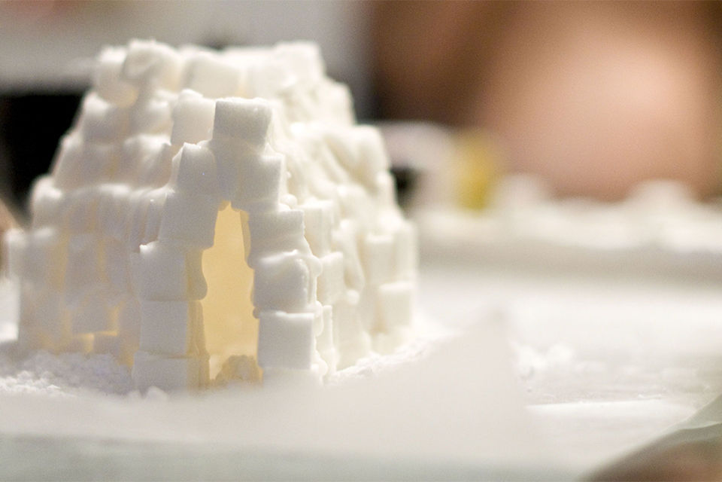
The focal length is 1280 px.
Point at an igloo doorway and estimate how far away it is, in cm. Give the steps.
Position in the image: (229, 299)
Edges: (226, 205), (231, 377)
Size in the image = √((231 − 226)² + (377 − 205)²) = 172 px
Physical size ≈ 4.1 cm
Depth = focal length × physical size ÷ size in the image = 1280 × 4.1 ÷ 172 = 30.5 cm
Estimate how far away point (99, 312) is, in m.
0.297
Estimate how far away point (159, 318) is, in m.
0.268
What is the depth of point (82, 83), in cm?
42.2
